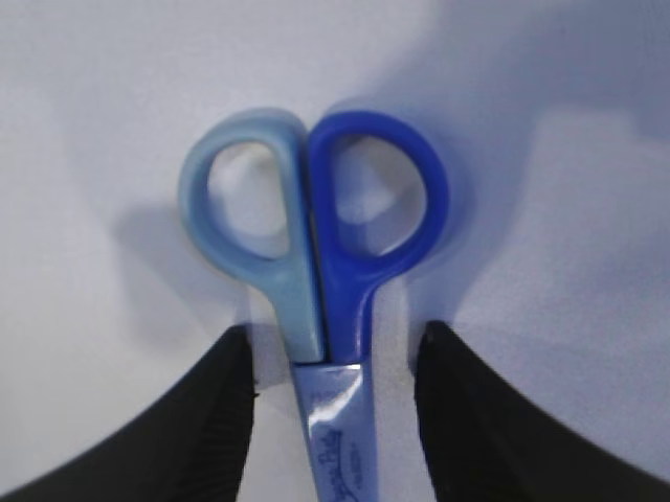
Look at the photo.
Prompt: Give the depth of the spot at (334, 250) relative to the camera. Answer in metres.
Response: 0.105 metres

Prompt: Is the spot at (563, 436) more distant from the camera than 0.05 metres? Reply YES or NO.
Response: YES

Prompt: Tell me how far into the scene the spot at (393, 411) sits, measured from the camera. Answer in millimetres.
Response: 128 millimetres

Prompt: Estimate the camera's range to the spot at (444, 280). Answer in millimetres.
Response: 112 millimetres

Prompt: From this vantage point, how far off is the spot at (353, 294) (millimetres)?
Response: 108 millimetres

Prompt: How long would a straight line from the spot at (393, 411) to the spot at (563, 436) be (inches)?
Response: 2.3 inches

